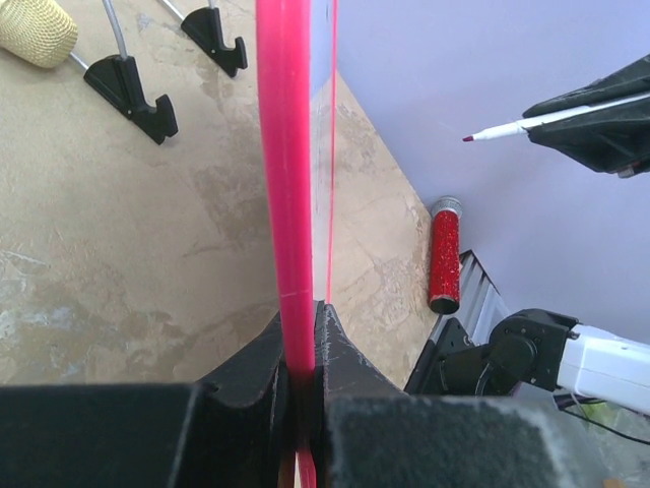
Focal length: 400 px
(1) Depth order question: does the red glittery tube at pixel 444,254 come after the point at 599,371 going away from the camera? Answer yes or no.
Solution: yes
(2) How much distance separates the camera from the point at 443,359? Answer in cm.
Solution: 47.2
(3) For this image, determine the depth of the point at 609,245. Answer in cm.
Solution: 60.0
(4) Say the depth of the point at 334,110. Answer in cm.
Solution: 57.8
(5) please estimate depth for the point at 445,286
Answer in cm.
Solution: 53.1
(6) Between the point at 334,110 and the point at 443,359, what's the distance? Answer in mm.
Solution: 373
